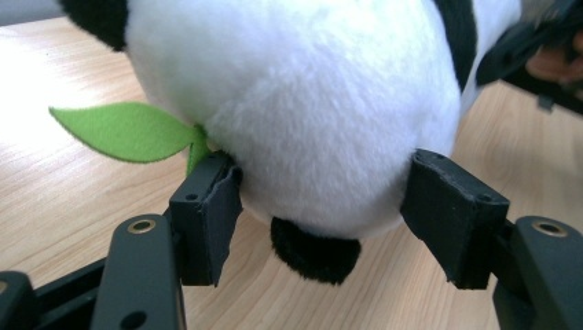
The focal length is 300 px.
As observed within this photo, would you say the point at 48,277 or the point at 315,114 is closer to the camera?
the point at 315,114

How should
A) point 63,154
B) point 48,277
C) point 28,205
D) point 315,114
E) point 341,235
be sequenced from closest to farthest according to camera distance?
point 315,114, point 341,235, point 48,277, point 28,205, point 63,154

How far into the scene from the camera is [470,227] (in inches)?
2.72

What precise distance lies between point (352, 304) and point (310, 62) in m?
0.15

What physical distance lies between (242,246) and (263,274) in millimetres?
22

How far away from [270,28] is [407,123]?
53 mm

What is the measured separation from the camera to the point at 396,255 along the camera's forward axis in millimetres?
205

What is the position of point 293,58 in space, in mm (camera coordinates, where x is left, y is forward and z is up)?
(-1, 85, 30)

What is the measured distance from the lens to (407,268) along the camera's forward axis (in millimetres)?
200

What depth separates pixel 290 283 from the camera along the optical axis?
176 millimetres

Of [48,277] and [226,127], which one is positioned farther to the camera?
[48,277]

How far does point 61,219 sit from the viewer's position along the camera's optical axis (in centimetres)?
17.2

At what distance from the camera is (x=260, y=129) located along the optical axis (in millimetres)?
90

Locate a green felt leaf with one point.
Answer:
[124,129]

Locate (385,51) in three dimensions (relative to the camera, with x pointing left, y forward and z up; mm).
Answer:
(-32, 102, 39)

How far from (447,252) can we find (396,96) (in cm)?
5.5

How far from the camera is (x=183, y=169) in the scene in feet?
0.71

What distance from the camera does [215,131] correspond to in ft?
0.31
